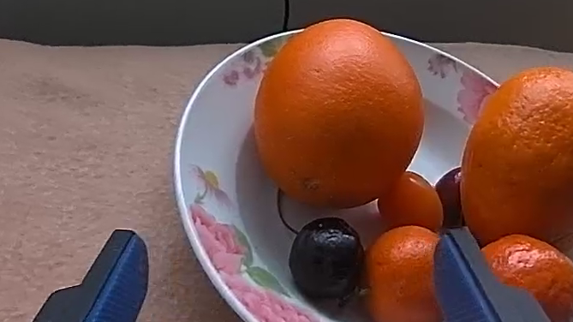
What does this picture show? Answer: A gripper reaches toward a floral plate holding oranges and other small fruits.
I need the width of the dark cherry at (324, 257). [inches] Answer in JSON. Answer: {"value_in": 1.0}
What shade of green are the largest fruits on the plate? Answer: They're orange, not green.
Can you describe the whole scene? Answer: A white plate with pink flowers sits on a beige surface and holds large and small orange fruits along with dark round ones. Two blue-padded gripper fingers come in from the bottom of the view. Behind the surface is a dark grey background.
